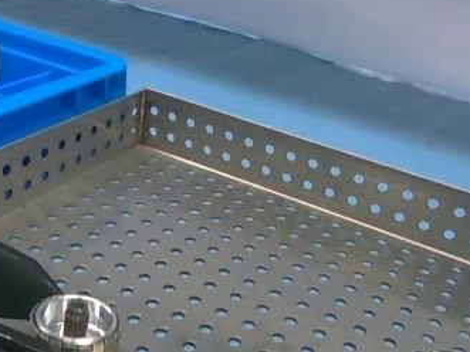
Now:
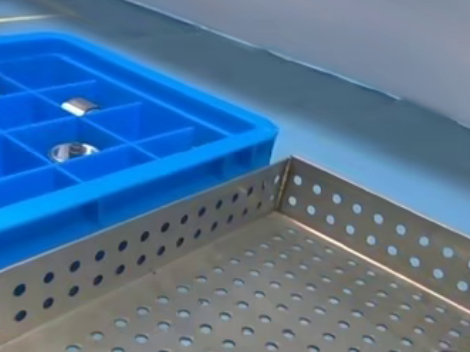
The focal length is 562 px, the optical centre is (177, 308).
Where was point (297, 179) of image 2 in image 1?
[154, 110]
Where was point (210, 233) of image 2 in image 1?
[76, 166]
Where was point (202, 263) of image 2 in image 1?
[71, 194]
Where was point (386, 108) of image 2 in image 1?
[247, 48]
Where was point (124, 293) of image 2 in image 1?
out of view
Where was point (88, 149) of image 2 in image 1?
out of view
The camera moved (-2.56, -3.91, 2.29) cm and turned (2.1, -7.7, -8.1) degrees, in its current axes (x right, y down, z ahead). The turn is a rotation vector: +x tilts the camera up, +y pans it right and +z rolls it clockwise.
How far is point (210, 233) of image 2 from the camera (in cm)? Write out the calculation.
Same point in image 1: (76, 166)
Lens distortion: small
Without the rotation = (76, 166) rotated by (-2.1, 7.7, 8.1) degrees = (172, 182)
Shift in y = 182 - 233 = -51 px
Pixels from centre = 182 - 308 = -126 px
Depth = (focal length * move down - pixels from centre * move ahead) / shift = (562 * (-3.91) - (-126) * 2.29) / (-51) = (-2197.42 - (-288.54)) / (-51) = -1908.88 / (-51) = 37.4 cm
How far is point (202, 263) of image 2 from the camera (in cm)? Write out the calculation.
Same point in image 1: (71, 194)
Lens distortion: small
Without the rotation = (71, 194) rotated by (-2.1, 7.7, 8.1) degrees = (163, 209)
Shift in y = 209 - 263 = -54 px
Pixels from centre = 209 - 308 = -99 px
Depth = (focal length * move down - pixels from centre * move ahead) / shift = (562 * (-3.91) - (-99) * 2.29) / (-54) = (-2197.42 - (-226.71)) / (-54) = -1970.71 / (-54) = 36.5 cm
